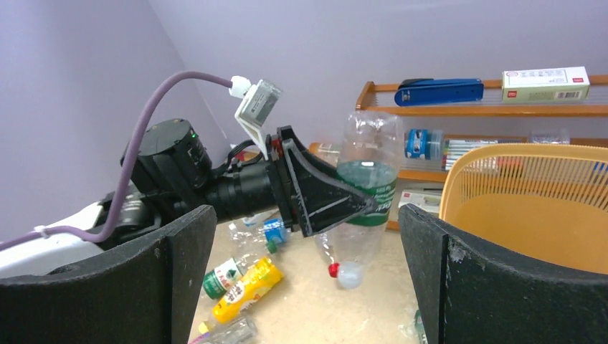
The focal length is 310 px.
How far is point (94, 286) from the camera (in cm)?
6.6
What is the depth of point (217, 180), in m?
0.32
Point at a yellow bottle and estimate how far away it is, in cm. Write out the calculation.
Position in the image: (262, 276)
Opposite edges: (215, 318), (275, 265)
Apparent size = √((275 - 215)² + (318 - 265)²) = 80 px
Physical size ≈ 17.3 cm
Depth = focal length × physical size / apparent size = 310 × 17.3 / 80 = 67.0 cm
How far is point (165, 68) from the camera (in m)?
0.96
